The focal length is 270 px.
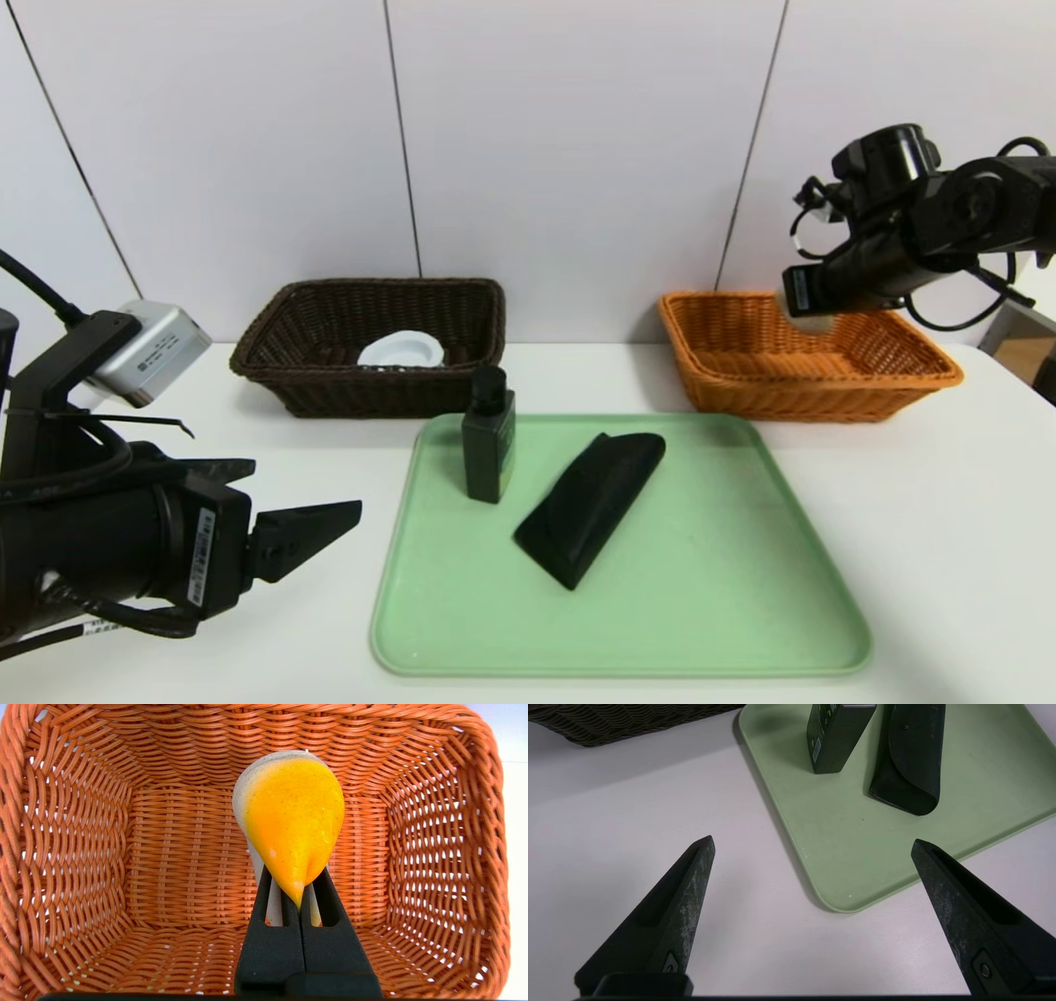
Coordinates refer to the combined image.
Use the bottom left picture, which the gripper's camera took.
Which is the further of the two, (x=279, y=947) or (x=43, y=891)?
(x=43, y=891)

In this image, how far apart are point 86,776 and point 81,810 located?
23mm

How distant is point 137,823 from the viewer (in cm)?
22.1

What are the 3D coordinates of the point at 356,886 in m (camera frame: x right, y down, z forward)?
(0.080, 0.029, 0.234)

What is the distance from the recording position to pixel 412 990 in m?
0.16

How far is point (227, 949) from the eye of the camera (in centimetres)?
19.9

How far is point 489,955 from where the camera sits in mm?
162

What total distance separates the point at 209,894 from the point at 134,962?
0.239 feet

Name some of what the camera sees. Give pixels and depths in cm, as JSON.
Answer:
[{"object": "basket", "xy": [82, 841], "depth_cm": 18.0}, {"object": "small bun", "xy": [293, 819], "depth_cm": 8.7}]

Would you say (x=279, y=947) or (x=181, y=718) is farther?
(x=181, y=718)

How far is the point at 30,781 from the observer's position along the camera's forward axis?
0.485 ft

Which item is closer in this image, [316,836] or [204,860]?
[316,836]

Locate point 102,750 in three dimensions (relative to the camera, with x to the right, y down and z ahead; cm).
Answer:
(-11.1, -7.0, 18.1)

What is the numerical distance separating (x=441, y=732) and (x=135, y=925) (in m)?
0.27

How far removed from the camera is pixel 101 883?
19.6 cm

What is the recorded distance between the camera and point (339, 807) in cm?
9.5

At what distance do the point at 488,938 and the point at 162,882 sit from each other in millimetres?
233

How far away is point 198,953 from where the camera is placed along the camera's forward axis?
0.634 ft
